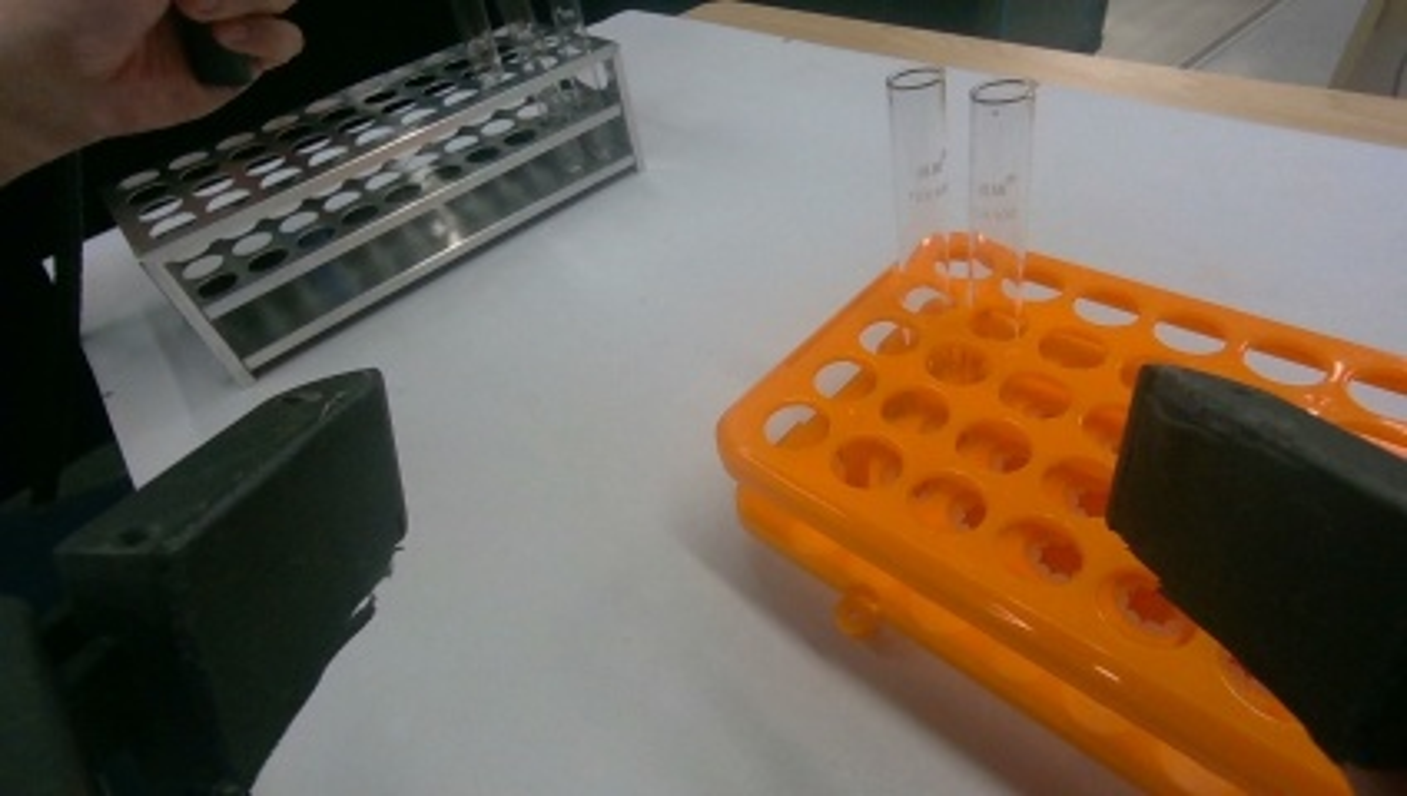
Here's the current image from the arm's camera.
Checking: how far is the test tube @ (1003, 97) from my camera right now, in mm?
From where the picture was taken, the test tube @ (1003, 97) is about 173 mm away.
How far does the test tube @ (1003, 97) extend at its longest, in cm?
The span of the test tube @ (1003, 97) along its longest direction is 7.2 cm.
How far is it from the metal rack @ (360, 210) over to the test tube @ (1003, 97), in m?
The vector from the metal rack @ (360, 210) to the test tube @ (1003, 97) has a length of 0.298 m.
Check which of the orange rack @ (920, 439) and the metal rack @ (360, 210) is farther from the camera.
Depth comparison of the orange rack @ (920, 439) and the metal rack @ (360, 210): the farther is the metal rack.
